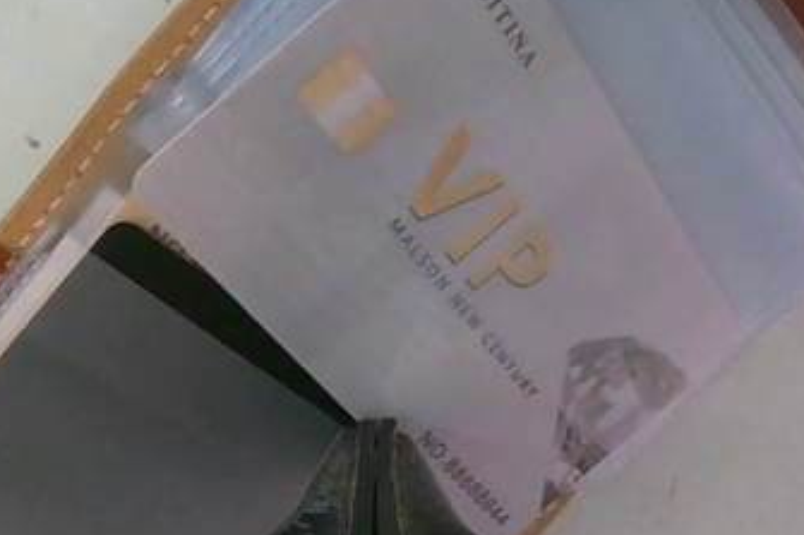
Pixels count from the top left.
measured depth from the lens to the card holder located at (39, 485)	13.9 cm.
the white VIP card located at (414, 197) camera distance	13.4 cm.
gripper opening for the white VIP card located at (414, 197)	5.4 cm.
